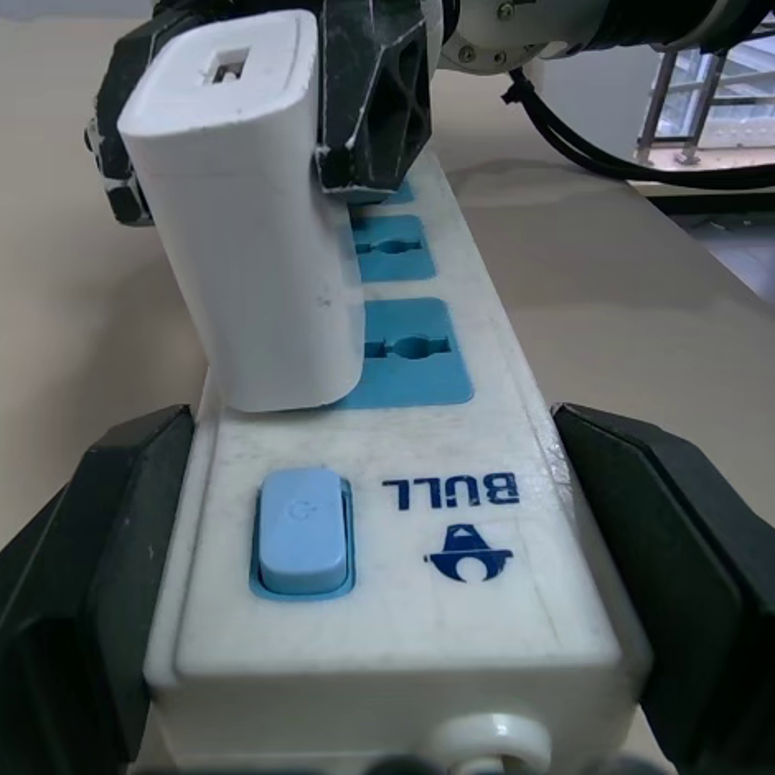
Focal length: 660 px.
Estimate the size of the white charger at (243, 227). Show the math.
Physical size ≈ 5.9 cm
Endpoints: (208, 27), (275, 410)
Size in pixels = √((275 − 208)² + (410 − 27)²) = 389 px
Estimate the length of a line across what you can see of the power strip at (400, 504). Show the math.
Physical size ≈ 5.9 cm
Endpoints: (157, 607), (558, 438)
Size in pixels = √((558 − 157)² + (607 − 438)²) = 435 px
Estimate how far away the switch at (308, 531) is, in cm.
8.3
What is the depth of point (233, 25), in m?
0.099
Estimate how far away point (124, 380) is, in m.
0.169
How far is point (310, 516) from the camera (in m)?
0.081
